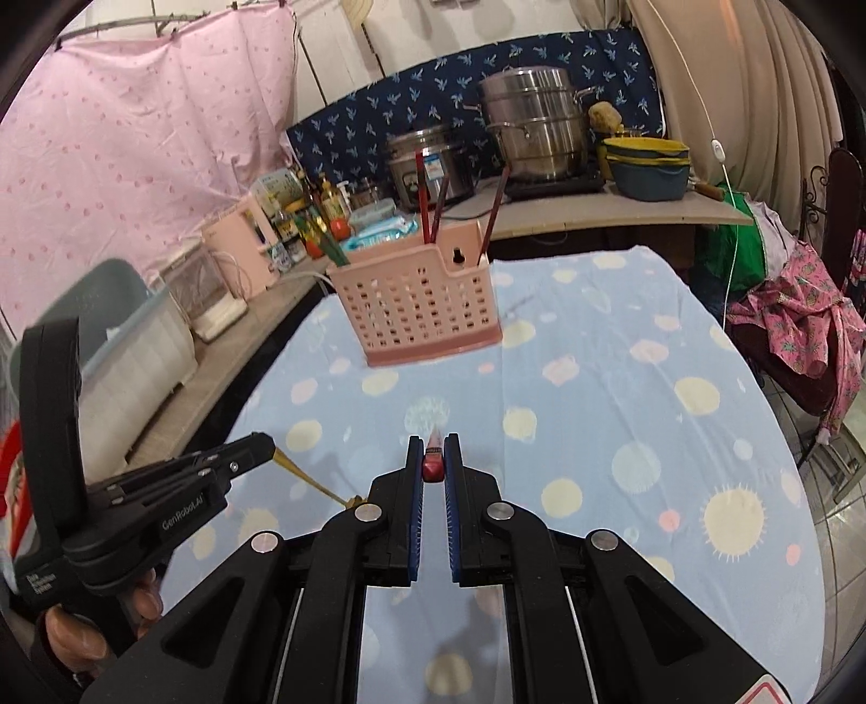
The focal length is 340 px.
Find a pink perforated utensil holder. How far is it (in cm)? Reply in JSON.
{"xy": [416, 301], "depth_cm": 39.0}
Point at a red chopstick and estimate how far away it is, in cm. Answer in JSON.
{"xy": [494, 213], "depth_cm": 36.9}
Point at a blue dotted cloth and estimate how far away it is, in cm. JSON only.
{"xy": [615, 409], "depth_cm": 29.0}
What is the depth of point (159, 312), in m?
0.452
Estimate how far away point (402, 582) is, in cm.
6.4
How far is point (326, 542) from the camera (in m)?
0.064
